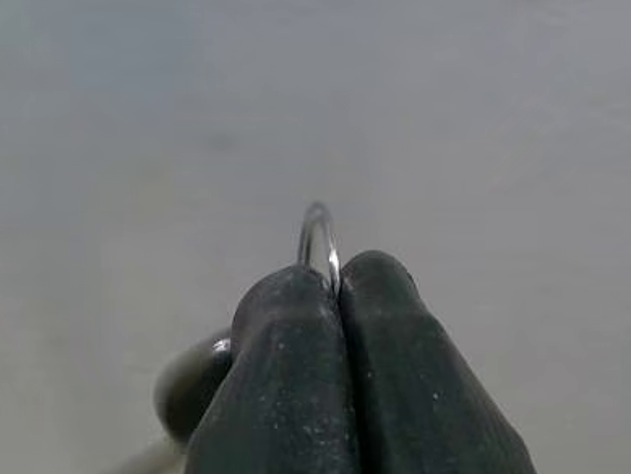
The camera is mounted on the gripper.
### Looking at this photo, what's the depth of the spot at pixel x=403, y=314?
3.0 in

### From the camera's point of view, which is nearer: the spot at pixel x=396, y=395 or the spot at pixel x=562, y=26?
the spot at pixel x=396, y=395

### Figure out whether the spot at pixel x=394, y=265 or the spot at pixel x=271, y=401 is nearer the camera.
the spot at pixel x=271, y=401

### Between the spot at pixel x=396, y=395 and the spot at pixel x=394, y=265, what's the distance?
1.3 in

### Could you estimate how far the spot at pixel x=237, y=372 is from the camera?
2.7 in

### depth from camera for the spot at pixel x=352, y=414
2.5 in

